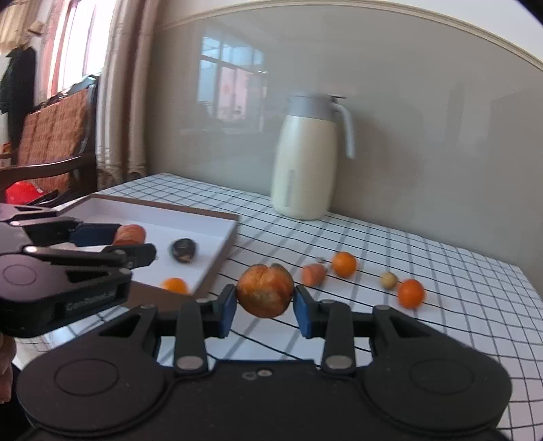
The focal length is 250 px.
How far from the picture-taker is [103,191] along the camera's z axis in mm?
586

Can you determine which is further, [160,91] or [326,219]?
[160,91]

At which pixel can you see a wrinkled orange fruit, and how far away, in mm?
(265, 291), 134 mm

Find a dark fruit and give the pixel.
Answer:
(185, 250)

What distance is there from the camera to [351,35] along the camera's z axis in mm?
446

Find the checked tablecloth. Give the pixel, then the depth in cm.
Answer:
[458,288], 34.1 cm

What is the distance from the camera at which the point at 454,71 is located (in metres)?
0.368

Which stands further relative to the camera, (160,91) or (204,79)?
(160,91)

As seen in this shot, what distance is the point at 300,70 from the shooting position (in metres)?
0.534

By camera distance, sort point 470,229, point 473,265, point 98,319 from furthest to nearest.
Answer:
point 470,229 > point 473,265 > point 98,319

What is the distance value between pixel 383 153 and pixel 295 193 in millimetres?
235

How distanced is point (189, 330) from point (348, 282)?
1.040 ft

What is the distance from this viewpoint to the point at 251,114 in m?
0.629

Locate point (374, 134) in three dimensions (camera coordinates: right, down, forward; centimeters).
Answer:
(25.1, -22.3, 51.7)

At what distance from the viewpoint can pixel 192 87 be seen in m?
0.676

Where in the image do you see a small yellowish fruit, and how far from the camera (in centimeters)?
(389, 280), 33.2 centimeters

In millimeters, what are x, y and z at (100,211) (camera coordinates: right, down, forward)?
(-345, -41, 449)

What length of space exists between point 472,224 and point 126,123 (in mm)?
1081

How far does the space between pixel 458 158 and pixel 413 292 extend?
38.4 cm

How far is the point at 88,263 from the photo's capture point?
4.60 inches

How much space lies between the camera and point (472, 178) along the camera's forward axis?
1.431 feet

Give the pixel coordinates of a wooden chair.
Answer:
(54,136)
